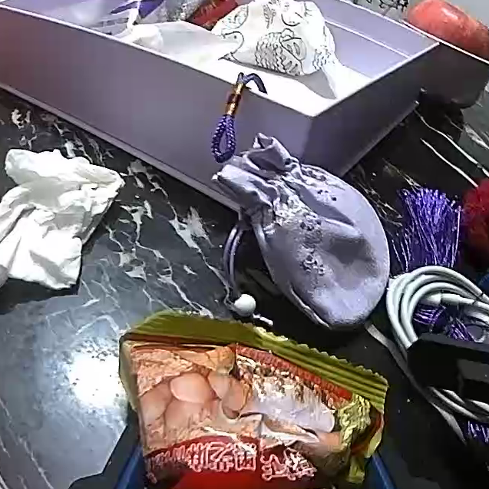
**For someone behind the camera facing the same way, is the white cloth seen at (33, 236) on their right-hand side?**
no

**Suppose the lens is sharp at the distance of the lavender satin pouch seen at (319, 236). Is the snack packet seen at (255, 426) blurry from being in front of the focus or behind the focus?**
in front of the focus

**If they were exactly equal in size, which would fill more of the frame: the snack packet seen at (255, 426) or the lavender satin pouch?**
the snack packet

